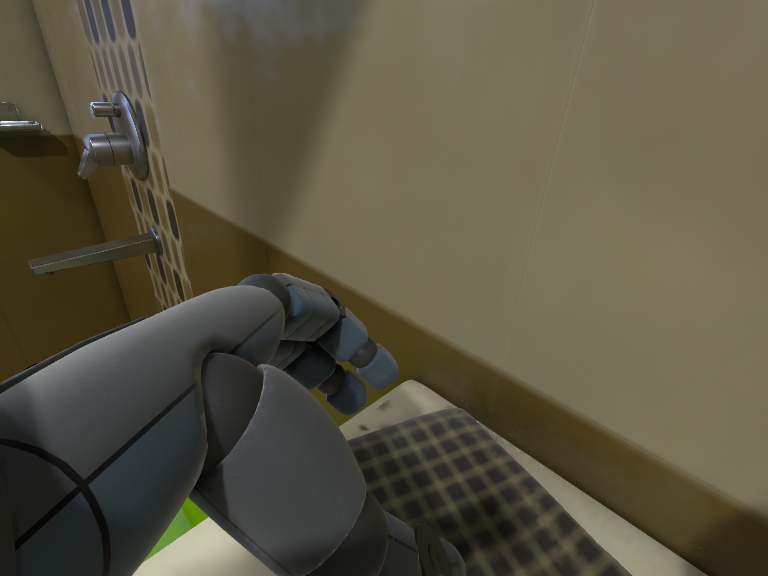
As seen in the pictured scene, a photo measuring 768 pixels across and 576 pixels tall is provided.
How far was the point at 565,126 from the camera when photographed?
0.177 m

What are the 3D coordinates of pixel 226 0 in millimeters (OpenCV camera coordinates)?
(-144, -263, 341)

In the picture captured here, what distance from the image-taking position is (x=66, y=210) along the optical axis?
1.117 meters

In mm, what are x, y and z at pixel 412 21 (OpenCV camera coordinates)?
(17, -155, 217)

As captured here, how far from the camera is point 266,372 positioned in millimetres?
74

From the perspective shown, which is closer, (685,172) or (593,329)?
(685,172)

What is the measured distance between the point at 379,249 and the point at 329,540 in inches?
9.42

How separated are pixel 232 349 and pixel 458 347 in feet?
0.692

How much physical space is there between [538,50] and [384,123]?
10.7 centimetres

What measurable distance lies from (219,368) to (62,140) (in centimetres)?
139.1

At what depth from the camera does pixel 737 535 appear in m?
0.178

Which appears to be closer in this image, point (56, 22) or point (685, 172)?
point (685, 172)

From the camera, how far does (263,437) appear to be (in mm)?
65

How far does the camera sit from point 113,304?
1.301 metres

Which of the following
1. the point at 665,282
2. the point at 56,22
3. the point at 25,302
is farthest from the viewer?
the point at 25,302

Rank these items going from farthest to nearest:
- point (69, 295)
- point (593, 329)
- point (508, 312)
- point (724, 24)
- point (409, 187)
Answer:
point (69, 295), point (409, 187), point (508, 312), point (593, 329), point (724, 24)

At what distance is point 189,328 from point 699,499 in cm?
24.5

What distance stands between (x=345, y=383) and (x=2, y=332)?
147.5 cm

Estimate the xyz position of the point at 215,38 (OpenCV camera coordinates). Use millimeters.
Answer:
(-169, -251, 374)

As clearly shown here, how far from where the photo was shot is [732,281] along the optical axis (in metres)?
0.151

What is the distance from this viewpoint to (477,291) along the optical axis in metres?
0.242

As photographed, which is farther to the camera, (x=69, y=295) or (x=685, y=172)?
(x=69, y=295)

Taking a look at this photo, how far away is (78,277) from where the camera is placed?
47.23 inches
